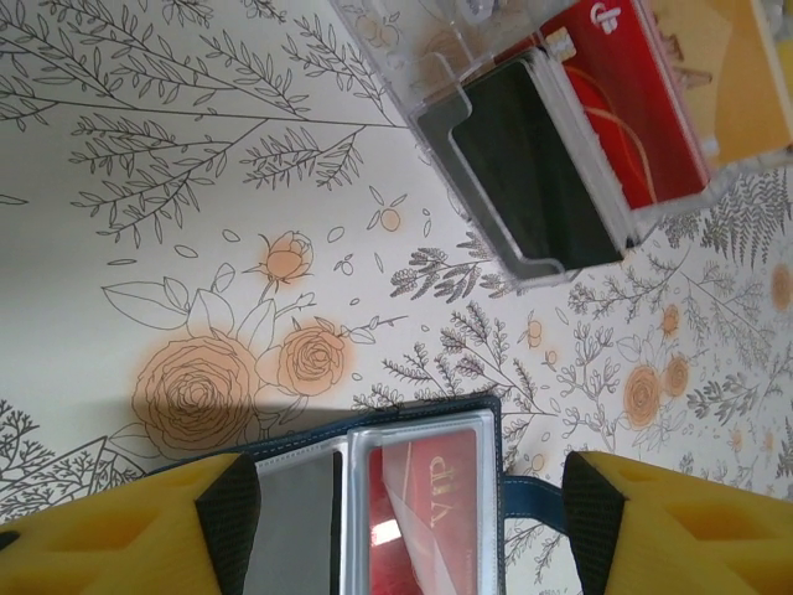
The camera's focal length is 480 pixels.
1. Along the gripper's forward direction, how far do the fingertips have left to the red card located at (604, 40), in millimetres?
Roughly 118mm ahead of the tips.
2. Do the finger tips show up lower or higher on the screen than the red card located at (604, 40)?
The finger tips are lower in the picture.
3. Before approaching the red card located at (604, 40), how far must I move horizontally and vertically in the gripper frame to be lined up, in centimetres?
The gripper should go 6.8cm right and 8.0cm up.
